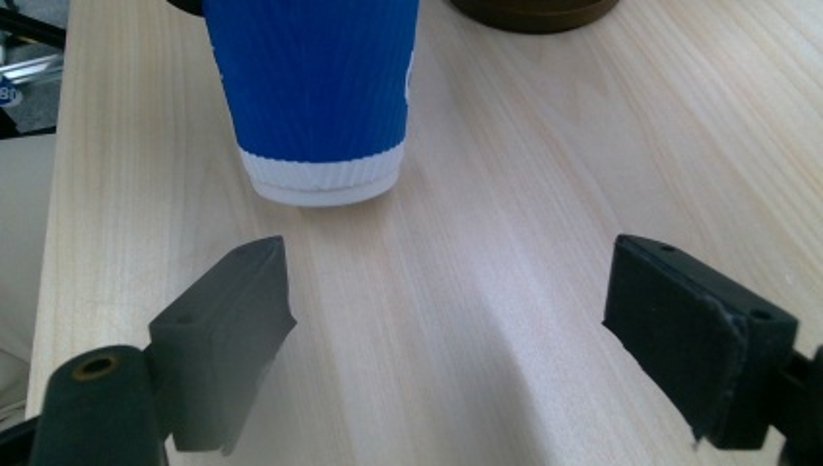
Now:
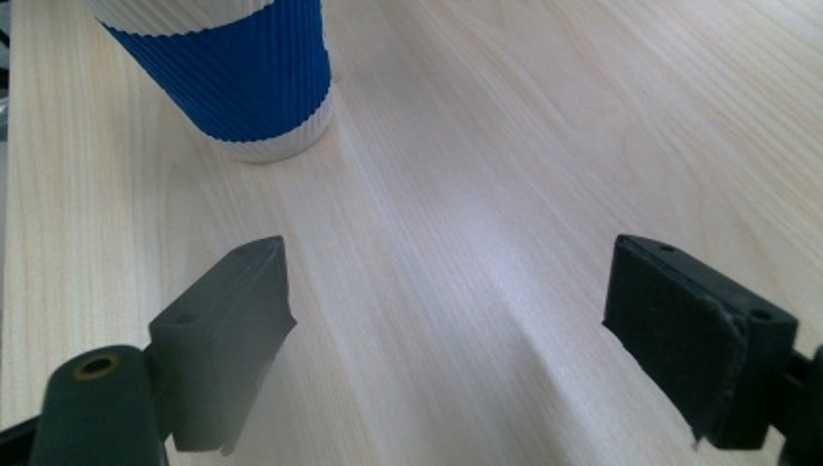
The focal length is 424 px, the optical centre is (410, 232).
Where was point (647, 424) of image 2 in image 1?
out of view
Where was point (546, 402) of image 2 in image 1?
out of view
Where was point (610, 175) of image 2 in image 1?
hidden
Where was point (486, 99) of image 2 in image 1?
[549, 211]
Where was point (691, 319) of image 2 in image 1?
on the gripper
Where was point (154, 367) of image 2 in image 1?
on the gripper
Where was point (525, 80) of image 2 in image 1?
[594, 193]
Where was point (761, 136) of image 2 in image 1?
out of view
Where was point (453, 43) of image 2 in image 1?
[520, 135]
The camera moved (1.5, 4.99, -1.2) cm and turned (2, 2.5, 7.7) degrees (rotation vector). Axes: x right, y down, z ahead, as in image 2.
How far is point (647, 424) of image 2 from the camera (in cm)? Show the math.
Same point in image 1: out of view, so can't triangulate
Depth by eye ≈ 12.6 cm
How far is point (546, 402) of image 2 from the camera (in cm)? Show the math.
Same point in image 1: out of view, so can't triangulate
Depth by eye ≈ 13.0 cm
